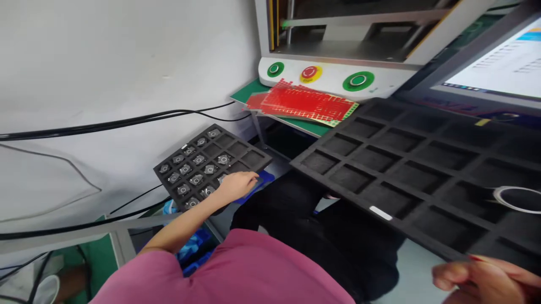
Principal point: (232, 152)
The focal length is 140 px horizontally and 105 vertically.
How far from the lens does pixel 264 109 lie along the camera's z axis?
17.48 inches

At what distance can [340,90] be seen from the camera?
1.195 feet

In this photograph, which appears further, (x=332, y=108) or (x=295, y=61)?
(x=295, y=61)

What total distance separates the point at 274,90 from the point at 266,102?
0.210ft

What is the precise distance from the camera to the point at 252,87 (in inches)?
21.20

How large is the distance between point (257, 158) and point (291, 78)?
1.157 feet

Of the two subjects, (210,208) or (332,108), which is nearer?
(210,208)

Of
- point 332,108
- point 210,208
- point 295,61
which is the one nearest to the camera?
point 210,208

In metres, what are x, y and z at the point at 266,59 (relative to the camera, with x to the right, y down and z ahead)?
(0.116, -0.426, 0.466)

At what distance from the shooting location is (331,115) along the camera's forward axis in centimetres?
35.9

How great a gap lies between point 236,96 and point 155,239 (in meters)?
0.633

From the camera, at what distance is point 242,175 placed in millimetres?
324

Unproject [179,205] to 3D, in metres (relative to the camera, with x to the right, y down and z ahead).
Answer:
(-0.178, 0.234, 0.448)

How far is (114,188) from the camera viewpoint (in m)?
0.664

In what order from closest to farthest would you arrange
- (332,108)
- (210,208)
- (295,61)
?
1. (210,208)
2. (332,108)
3. (295,61)

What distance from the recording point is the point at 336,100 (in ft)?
1.199

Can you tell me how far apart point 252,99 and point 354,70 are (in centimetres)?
28.0

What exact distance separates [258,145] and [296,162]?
79.1cm

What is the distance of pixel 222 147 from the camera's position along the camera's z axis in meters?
0.494

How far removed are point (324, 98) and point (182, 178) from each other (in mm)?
554

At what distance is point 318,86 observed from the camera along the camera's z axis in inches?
15.44

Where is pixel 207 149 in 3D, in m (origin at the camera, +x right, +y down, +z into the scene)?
(-0.096, -0.014, 0.513)
